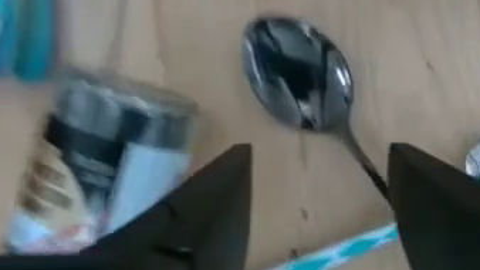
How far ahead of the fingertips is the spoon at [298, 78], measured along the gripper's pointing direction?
8.1cm

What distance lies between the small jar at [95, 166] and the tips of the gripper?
8.2cm

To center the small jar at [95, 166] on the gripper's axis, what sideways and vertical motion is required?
left by 7.0cm / down by 2.4cm

